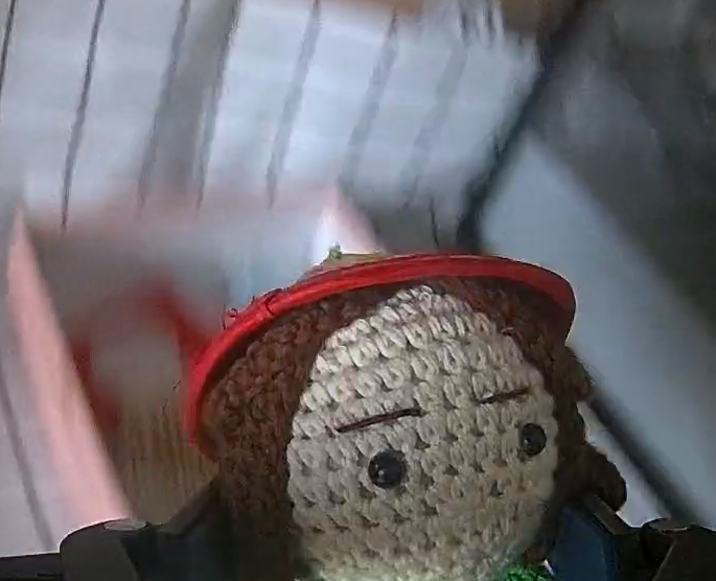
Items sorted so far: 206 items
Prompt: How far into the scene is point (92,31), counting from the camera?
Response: Around 14.9 in.

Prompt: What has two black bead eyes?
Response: A crocheted doll

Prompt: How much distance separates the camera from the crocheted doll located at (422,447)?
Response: Around 4.5 in.

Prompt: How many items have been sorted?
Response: So far, 206 items have been sorted.

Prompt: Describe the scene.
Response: A crocheted doll with brown hair, a cream face and a red-brimmed hat is close to the camera, between dark gripper fingers at the bottom edge. Behind it is a blurry pinkish open box with something red inside. The background is a pale surface with dark parallel lines.

